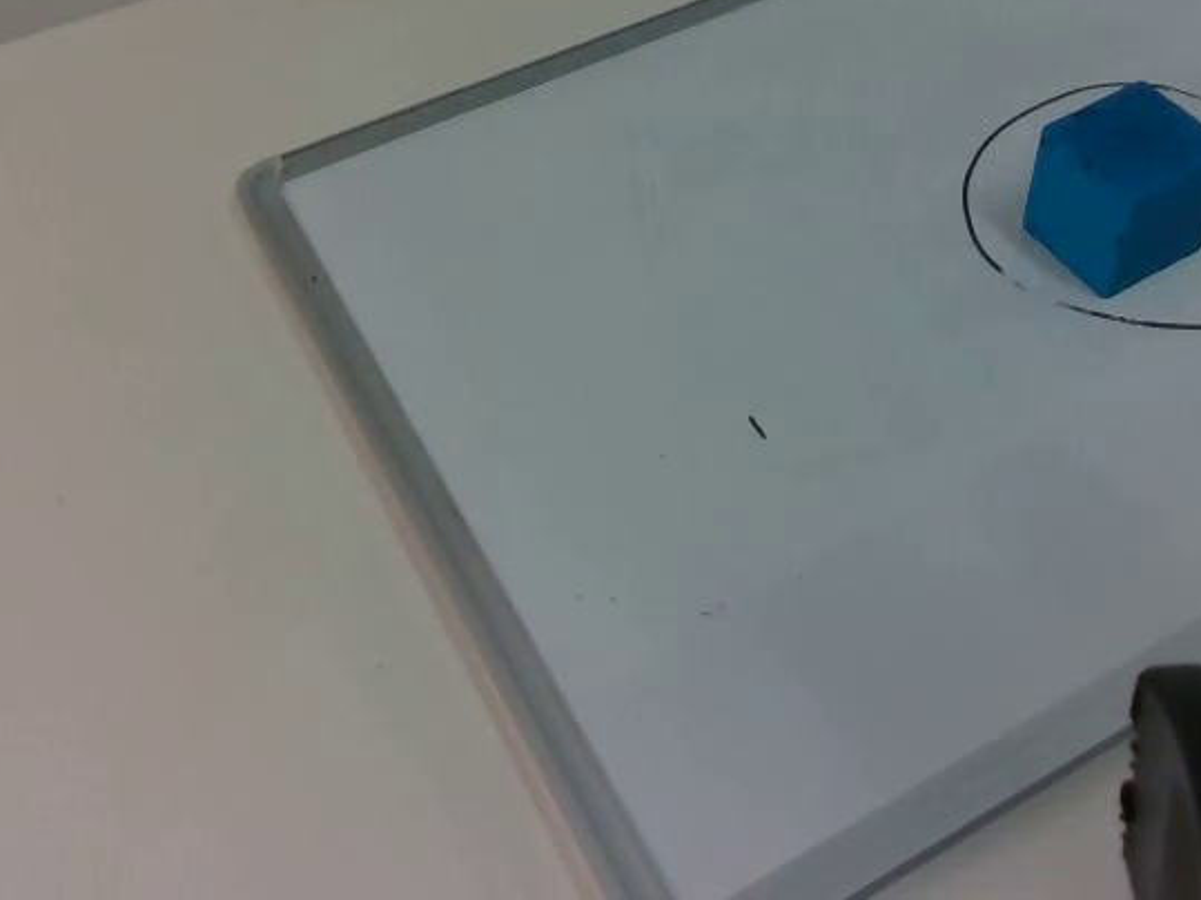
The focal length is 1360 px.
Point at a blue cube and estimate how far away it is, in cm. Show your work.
Pixel: (1124, 188)
Opposite edges: (1053, 123), (1196, 248)
Size in pixels = sqrt((1196 - 1053)^2 + (248 - 123)^2) = 190 px
Actual size ≈ 7.4 cm
Distance = focal length * actual size / size in pixels = 1360 * 7.4 / 190 = 53.0 cm
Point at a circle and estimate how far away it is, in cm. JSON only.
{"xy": [1166, 312], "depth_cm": 51.1}
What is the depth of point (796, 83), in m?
0.618
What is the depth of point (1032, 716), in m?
0.411
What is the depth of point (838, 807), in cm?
39.5
